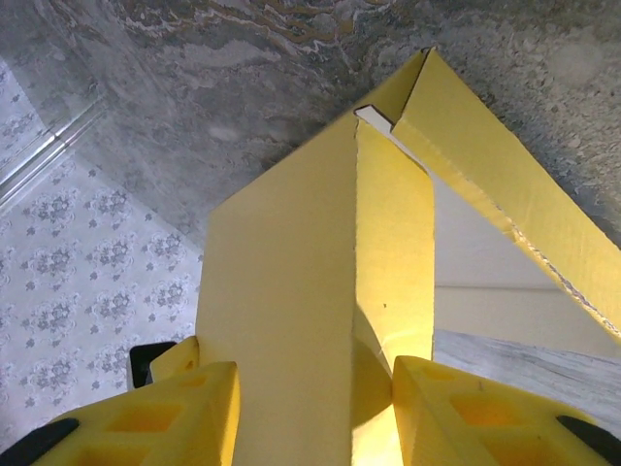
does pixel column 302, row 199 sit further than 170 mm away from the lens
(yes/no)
No.
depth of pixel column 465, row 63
Roughly 11.6 cm.
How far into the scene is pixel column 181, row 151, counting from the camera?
Roughly 32.6 cm.
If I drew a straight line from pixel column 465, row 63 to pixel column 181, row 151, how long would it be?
Roughly 26.4 cm.
